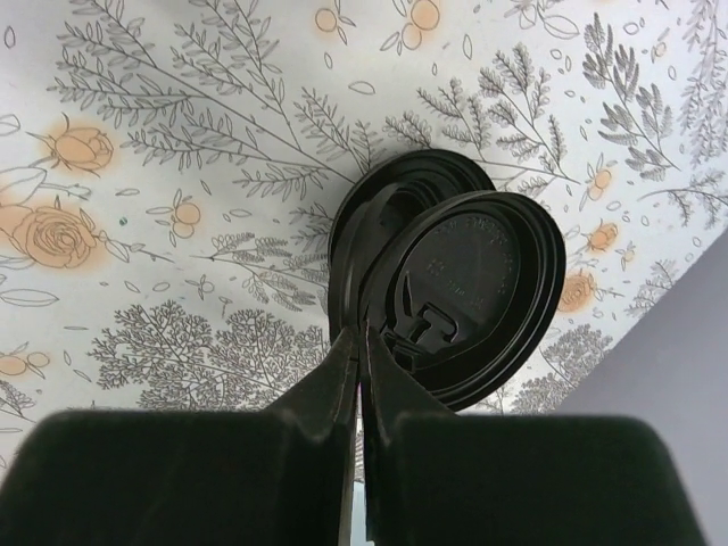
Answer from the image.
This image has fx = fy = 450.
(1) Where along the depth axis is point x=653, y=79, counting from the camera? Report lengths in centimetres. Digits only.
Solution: 23.1
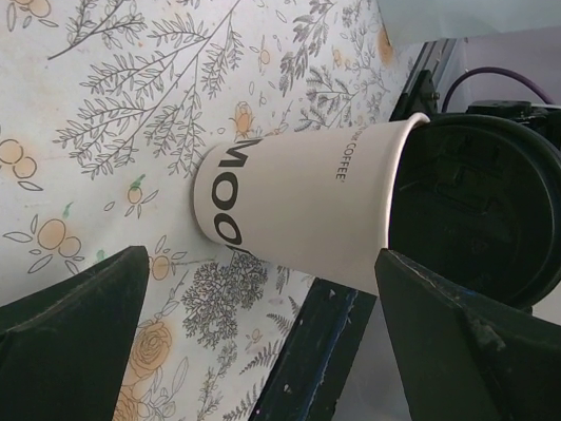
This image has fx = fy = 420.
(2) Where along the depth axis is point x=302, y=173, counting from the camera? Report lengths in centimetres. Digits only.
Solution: 17.6
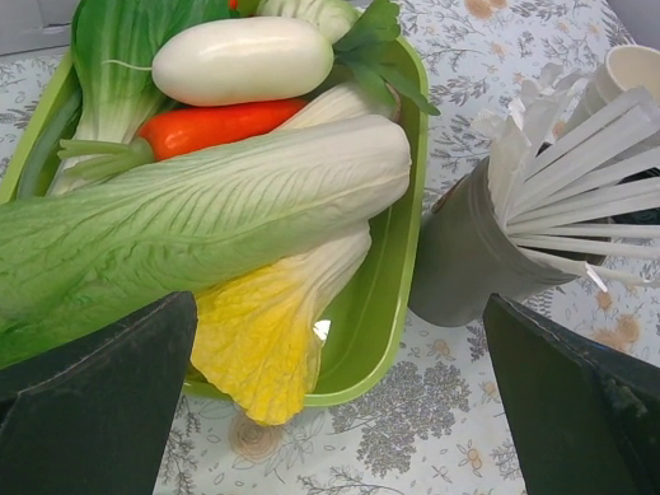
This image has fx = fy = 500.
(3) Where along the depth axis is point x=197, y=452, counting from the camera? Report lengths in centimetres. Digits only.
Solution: 36.3
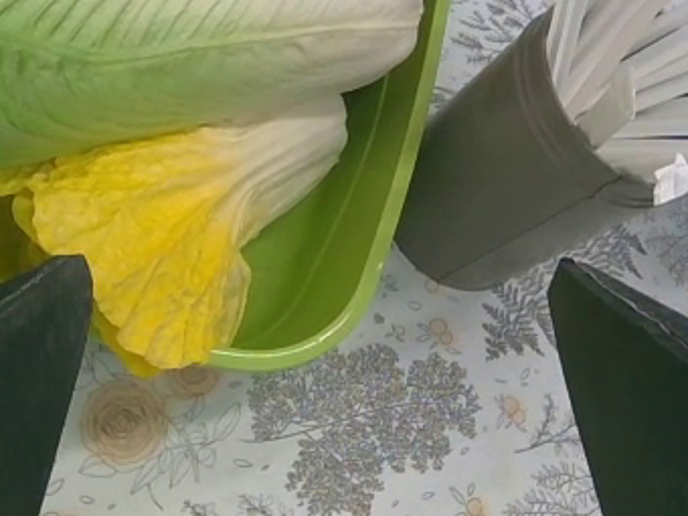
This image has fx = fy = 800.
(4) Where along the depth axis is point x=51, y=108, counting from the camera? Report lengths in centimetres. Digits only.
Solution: 26.2
